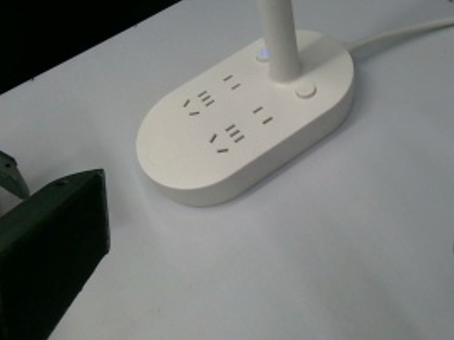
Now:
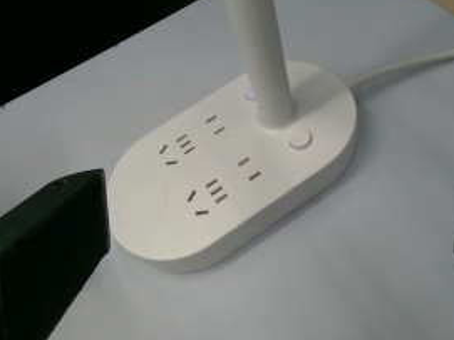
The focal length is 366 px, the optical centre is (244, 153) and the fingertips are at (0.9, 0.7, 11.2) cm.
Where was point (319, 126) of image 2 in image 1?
[322, 80]
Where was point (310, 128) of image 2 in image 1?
[314, 81]
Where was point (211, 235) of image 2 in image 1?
[231, 168]
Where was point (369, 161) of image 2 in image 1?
[365, 114]
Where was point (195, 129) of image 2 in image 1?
[213, 86]
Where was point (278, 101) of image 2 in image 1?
[288, 59]
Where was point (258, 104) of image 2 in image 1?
[270, 63]
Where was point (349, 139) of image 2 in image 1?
[348, 89]
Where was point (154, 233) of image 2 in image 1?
[181, 168]
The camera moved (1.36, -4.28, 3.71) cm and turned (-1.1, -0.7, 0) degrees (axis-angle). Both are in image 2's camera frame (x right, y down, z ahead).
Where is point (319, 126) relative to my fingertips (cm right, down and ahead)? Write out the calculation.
Same point in image 1: (322, 80)
Lens distortion: small
Corrected for the turn = (322, 80) rotated by (1.1, 0.7, 0) degrees = (327, 72)
Parallax in y = 72 - 126 = -54 px
Pixels from centre = 72 - 153 = -81 px
Depth = (focal length × move down - pixels from centre × move ahead) / parallax = (366 × (-4.28) - (-81) × 3.71) / (-54) = (-1566.48 - (-300.51)) / (-54) = -1265.97 / (-54) = 23.4 cm
Right of the camera = (x - centre x) × depth / focal length = (319 - 244) × 23.4 / 366 = 4.8 cm
Down from the camera = (y - centre y) × depth / focal length = (126 - 153) × 23.4 / 366 = -1.7 cm
From the fingertips = (right, down, depth) - fingertips = (4.8, -1.7, 23.4) - (0.9, 0.7, 11.2) = (3.9, -2.4, 12.2) cm
If I closed now, would that point be between the fingertips? no
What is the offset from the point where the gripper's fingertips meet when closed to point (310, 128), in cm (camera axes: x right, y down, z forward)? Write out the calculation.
Same point in image 1: (314, 81)
Lens distortion: small
Corrected for the turn = (314, 81) rotated by (1.1, 0.7, 0) degrees = (319, 73)
Parallax in y = 73 - 128 = -55 px
Pixels from centre = 73 - 153 = -80 px
Depth = (focal length × move down - pixels from centre × move ahead) / parallax = (366 × (-4.28) - (-80) × 3.71) / (-55) = (-1566.48 - (-296.8)) / (-55) = -1269.68 / (-55) = 23.1 cm
Right of the camera = (x - centre x) × depth / focal length = (310 - 244) × 23.1 / 366 = 4.2 cm
Down from the camera = (y - centre y) × depth / focal length = (128 - 153) × 23.1 / 366 = -1.6 cm
From the fingertips = (right, down, depth) - fingertips = (4.2, -1.6, 23.1) - (0.9, 0.7, 11.2) = (3.3, -2.3, 11.9) cm
If I closed now, would that point be between the fingertips? no
